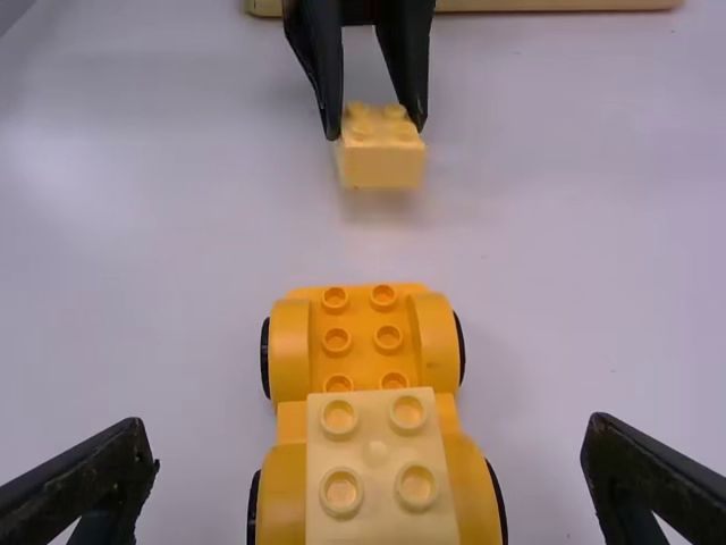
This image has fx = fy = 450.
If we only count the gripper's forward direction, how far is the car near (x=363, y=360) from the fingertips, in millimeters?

42

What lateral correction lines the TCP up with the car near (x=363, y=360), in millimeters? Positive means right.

-1

